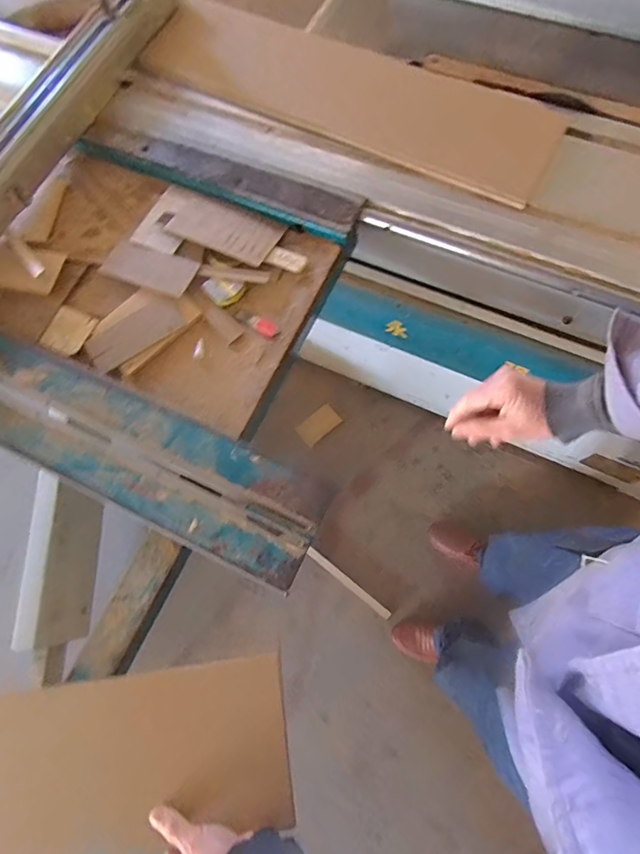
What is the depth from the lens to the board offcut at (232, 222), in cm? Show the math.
Edge pixels: (165, 193), (281, 238)
Real size parallel to the image plane ≈ 20.3 cm
Size in pixels = √((281 - 165)² + (238 - 193)²) = 124 px
Focal length ≈ 470 px
Depth = focal length · real size / size in pixels = 470 · 20.3 / 124 = 76.9 cm
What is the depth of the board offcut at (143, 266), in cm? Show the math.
Edge pixels: (107, 256), (191, 281)
Real size parallel to the image plane ≈ 14.0 cm
Size in pixels = √((191 - 107)² + (281 - 256)²) = 88 px
Depth = focal length · real size / size in pixels = 470 · 14.0 / 88 = 74.8 cm
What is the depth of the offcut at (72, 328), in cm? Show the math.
Edge pixels: (81, 311), (55, 352)
Real size parallel to the image plane ≈ 7.6 cm
Size in pixels = √((81 - 55)² + (352 - 311)²) = 49 px
Depth = focal length · real size / size in pixels = 470 · 7.6 / 49 = 72.9 cm
